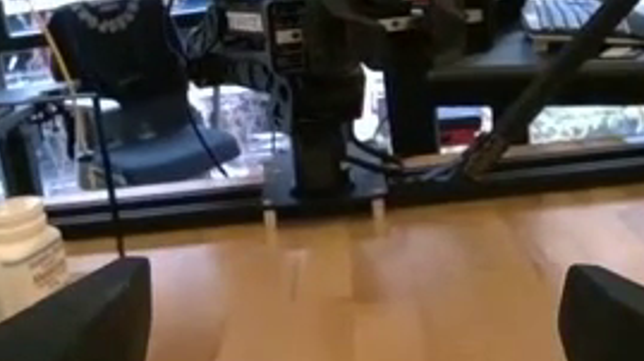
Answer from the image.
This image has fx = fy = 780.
camera to the spot at 15,235 distance pls
[centimeters]
Answer: 48.0
Find the depth of the spot at 379,32. [centimeters]
Answer: 58.7
The spot at 300,142 is it farther from camera than the spot at 453,123? Write 1 for yes and 0 for no.
Answer: 0
what is distance of the spot at 77,343 to the camera
[centimeters]
Answer: 7.7
In three-dimensional space, how far apart are the spot at 77,343 and the spot at 345,166, in centimeters?
Answer: 72.1
Please tell me the depth of the spot at 51,123 as seen from the camera. [centimeters]
Answer: 225.5
Measure the straight-line distance from the spot at 300,142 to the spot at 51,123. [centimeters]
Answer: 169.2
What distance separates the spot at 345,166 from the camera, in centimeters?
Answer: 79.6
